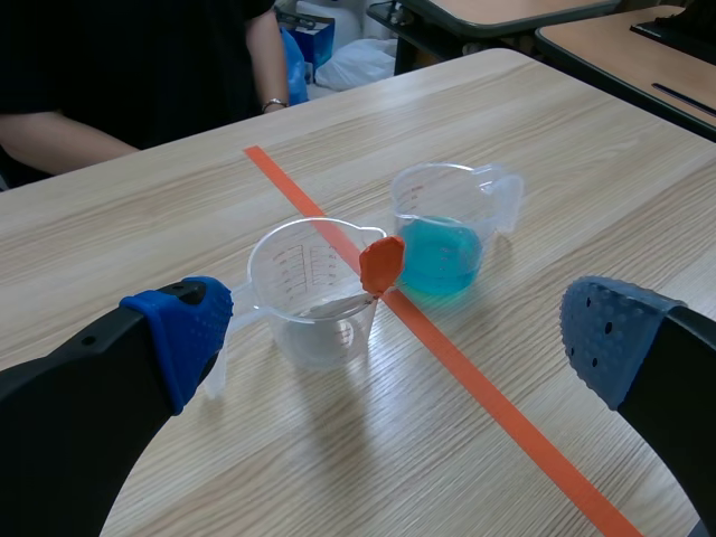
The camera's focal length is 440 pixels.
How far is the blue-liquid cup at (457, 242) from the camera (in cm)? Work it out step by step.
Real size ~ 11.1 cm
Endpoints: (457, 165), (457, 291)
Size in pixels = 291 - 165 = 126 px
Distance = focal length * real size / size in pixels = 440 * 11.1 / 126 = 38.8 cm
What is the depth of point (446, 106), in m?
0.630
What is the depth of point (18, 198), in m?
0.459
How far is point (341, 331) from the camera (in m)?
0.295
